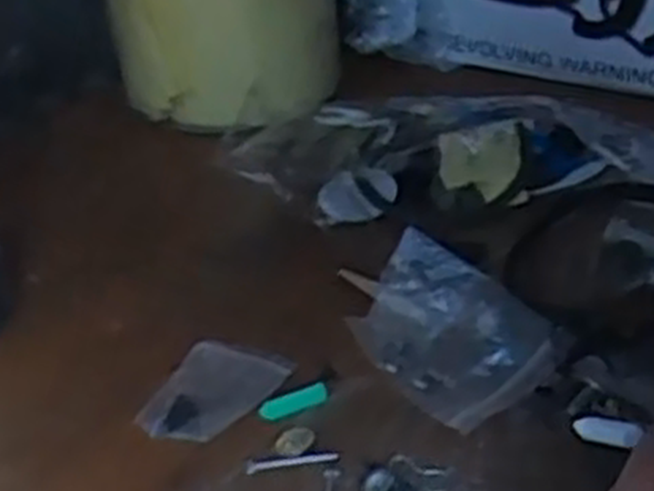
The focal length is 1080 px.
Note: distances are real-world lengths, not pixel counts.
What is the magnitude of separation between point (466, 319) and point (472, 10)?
0.266 meters

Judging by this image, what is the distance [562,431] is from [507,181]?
6.20 inches

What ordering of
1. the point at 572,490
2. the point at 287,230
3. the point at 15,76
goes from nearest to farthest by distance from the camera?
the point at 572,490 → the point at 287,230 → the point at 15,76

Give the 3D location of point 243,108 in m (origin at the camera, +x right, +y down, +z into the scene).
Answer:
(-0.043, -0.072, 0.592)

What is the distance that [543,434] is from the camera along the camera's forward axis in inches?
14.95

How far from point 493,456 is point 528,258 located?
0.099 metres

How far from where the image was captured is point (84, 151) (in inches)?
23.35

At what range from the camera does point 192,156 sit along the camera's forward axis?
1.943 ft

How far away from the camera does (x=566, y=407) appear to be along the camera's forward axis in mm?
385

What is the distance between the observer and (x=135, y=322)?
463 mm

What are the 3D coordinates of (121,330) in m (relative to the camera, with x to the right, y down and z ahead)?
(-0.084, 0.036, 0.458)

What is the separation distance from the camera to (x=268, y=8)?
0.564 m

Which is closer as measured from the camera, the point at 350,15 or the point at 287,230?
the point at 287,230

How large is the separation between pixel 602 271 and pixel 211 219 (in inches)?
7.63

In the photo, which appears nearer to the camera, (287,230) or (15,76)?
(287,230)

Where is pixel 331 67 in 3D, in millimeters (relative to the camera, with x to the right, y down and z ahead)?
(4, -98, 612)

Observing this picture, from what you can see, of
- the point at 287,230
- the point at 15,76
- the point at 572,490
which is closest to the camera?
the point at 572,490

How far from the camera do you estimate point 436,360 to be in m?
0.406

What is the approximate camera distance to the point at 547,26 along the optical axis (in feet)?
1.956

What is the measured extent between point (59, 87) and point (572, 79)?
28.4 cm

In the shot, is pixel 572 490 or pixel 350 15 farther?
pixel 350 15

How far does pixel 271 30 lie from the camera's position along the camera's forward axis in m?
0.569

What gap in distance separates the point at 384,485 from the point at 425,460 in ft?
0.067
